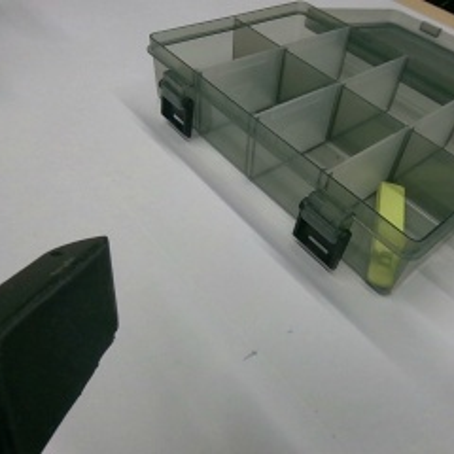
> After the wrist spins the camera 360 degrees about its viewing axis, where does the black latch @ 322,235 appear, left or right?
right
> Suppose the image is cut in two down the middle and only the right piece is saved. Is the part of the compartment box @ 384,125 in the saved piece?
yes
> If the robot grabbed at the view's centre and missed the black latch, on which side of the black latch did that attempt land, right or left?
left
